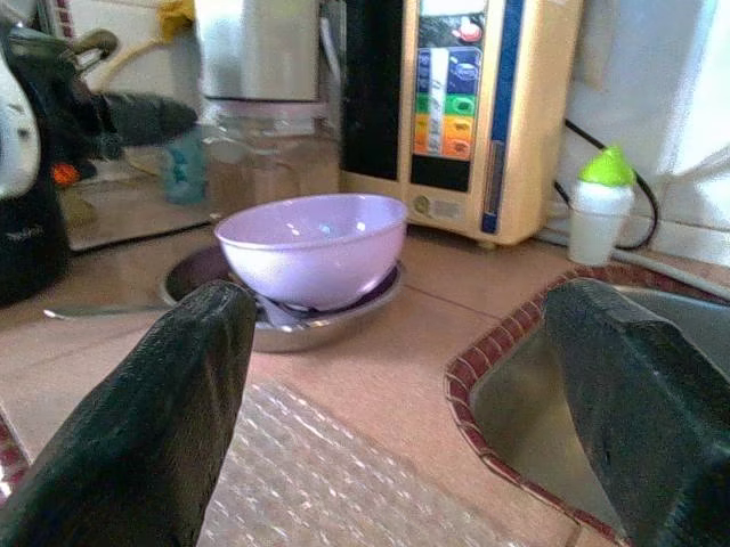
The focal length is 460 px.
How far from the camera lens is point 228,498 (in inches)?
7.84

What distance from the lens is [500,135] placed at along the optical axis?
0.42m

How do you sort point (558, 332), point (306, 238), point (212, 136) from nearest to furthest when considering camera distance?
point (558, 332), point (306, 238), point (212, 136)

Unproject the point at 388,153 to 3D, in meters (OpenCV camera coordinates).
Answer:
(0.026, -0.128, 0.509)

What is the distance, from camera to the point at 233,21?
410 mm

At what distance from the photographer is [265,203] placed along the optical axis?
1.499 feet

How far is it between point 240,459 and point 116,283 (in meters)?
0.26

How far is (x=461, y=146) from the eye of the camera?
45.1 cm

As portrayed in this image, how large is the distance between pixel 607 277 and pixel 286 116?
35.5 centimetres

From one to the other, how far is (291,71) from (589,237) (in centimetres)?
33.8

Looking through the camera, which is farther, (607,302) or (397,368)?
(397,368)

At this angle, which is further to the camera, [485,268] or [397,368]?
[485,268]

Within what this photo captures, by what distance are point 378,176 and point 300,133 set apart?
11.7 centimetres

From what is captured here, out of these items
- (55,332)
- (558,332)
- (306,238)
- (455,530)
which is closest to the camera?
(558,332)

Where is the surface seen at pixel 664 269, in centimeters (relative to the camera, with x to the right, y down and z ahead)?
(29.4, 0.1, 44.6)

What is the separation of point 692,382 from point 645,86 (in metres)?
0.53

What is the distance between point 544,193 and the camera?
49.5 cm

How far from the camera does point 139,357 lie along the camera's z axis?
0.217 ft

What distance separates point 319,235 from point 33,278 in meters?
0.23

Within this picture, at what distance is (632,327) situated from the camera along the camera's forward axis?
7.3cm

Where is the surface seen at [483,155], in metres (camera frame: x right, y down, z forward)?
(0.114, -0.108, 0.440)

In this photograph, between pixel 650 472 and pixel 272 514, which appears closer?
pixel 650 472

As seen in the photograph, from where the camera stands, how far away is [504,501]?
0.657ft
